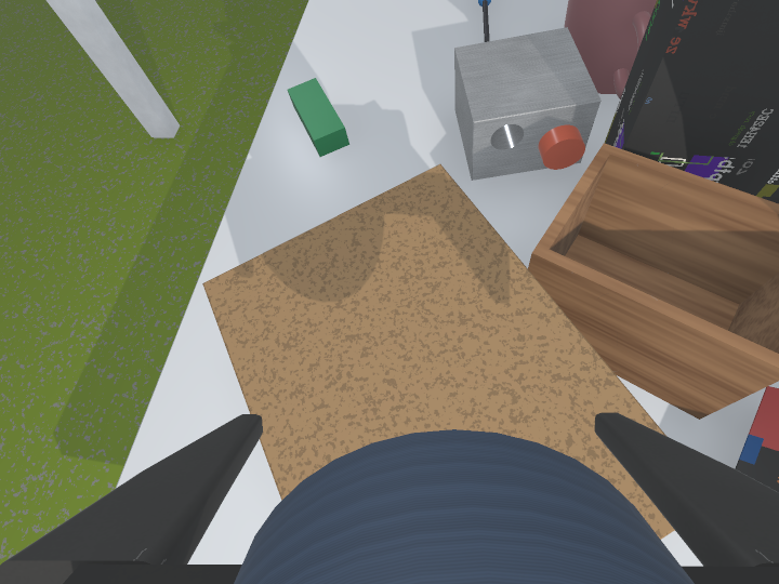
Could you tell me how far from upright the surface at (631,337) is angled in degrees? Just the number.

0

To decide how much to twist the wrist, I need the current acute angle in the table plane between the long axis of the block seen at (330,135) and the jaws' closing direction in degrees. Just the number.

66

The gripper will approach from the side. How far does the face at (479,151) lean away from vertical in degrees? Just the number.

0

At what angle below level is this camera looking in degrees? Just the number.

61

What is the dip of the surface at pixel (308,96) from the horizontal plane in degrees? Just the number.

0

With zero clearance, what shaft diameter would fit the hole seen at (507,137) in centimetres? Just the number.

2.1

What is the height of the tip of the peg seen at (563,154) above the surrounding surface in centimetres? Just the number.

1.2

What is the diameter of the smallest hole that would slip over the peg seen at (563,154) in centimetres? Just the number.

2.6

